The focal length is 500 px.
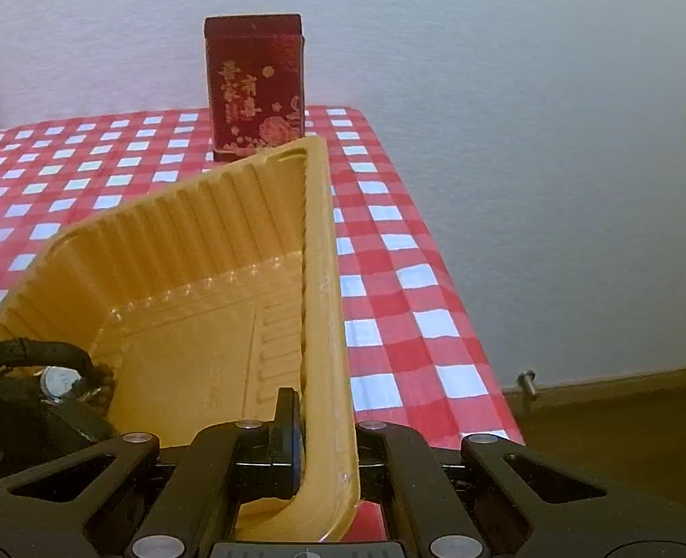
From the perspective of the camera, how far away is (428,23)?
0.707 metres

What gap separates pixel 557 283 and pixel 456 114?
45.2 cm

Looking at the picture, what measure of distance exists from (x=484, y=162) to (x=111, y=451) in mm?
857

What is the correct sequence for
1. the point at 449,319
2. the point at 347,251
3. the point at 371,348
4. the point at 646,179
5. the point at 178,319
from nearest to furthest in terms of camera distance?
1. the point at 178,319
2. the point at 371,348
3. the point at 449,319
4. the point at 347,251
5. the point at 646,179

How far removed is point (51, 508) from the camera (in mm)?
59

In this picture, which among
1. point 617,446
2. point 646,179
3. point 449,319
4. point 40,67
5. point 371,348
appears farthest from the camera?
point 617,446

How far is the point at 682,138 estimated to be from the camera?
0.856 metres

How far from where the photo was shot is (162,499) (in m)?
0.068

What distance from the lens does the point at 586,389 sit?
123.6 cm

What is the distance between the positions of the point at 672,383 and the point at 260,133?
1.417 meters

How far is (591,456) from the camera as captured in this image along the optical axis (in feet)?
3.740

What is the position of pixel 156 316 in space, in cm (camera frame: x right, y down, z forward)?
(-12.0, 2.4, 31.2)

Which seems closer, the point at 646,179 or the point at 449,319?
the point at 449,319

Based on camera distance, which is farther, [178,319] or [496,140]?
[496,140]

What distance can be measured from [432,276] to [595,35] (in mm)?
658

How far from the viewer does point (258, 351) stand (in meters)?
0.233

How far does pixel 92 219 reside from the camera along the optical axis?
1.055 ft

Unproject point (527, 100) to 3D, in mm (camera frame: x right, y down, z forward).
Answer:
(318, -302, 793)

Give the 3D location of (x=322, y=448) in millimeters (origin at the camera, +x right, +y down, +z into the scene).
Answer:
(-4, 34, 99)

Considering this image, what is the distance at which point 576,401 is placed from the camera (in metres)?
1.262

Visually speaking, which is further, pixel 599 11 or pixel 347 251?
pixel 599 11

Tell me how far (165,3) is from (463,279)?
730mm
